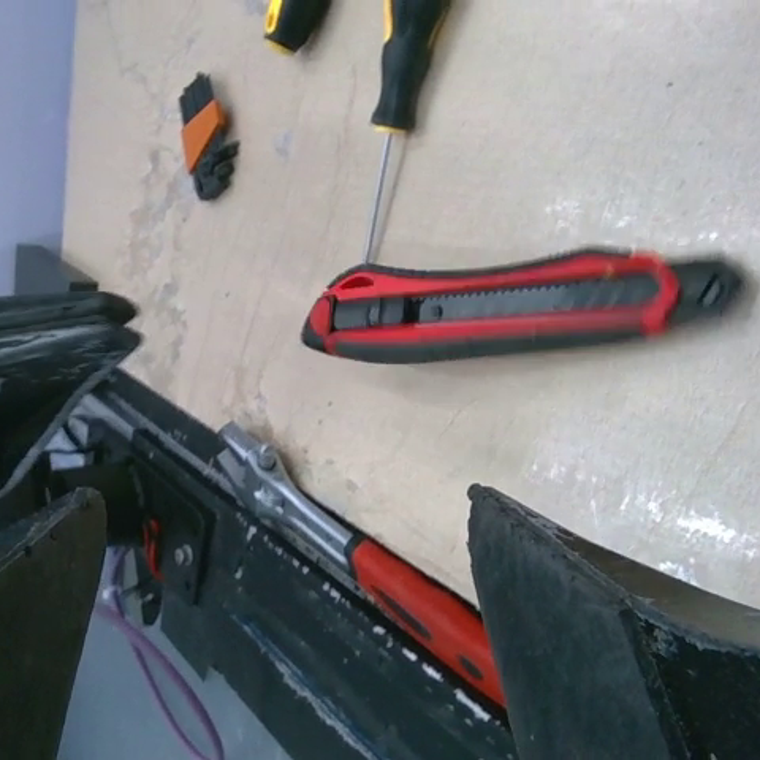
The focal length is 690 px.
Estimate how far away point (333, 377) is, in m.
0.35
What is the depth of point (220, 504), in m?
0.44
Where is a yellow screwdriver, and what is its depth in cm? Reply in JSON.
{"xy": [406, 40], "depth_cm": 27.8}
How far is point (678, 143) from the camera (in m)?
0.21
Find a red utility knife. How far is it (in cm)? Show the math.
Pixel: (588, 296)
Opposite edges: (306, 320), (742, 287)
Size in pixels = √((742 − 306)² + (320 − 287)²) = 437 px
Real size ≈ 15.5 cm
Depth = focal length × real size ÷ size in pixels = 690 × 15.5 ÷ 437 = 24.5 cm
